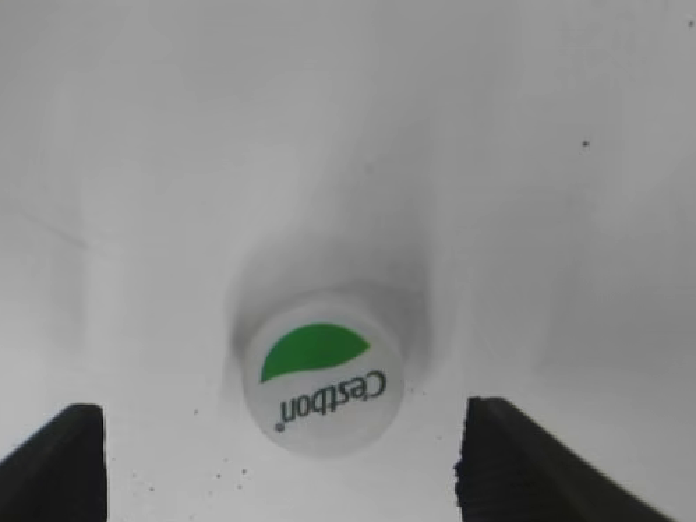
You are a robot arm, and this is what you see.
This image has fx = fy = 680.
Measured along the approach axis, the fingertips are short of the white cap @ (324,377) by 0.8 centimeters.
